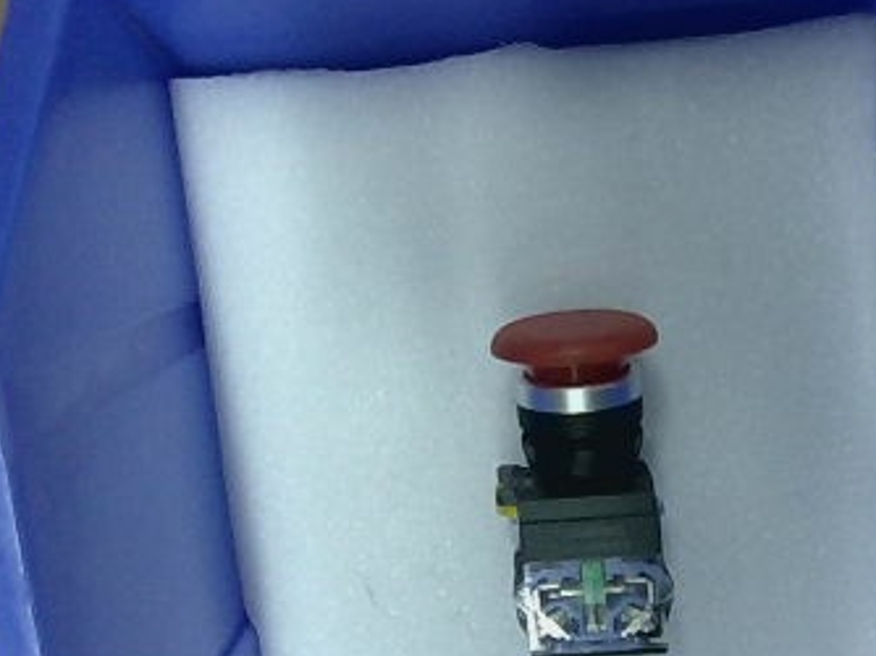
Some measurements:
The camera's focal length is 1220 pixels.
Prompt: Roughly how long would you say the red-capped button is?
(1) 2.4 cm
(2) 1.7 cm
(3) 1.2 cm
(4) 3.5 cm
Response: 4

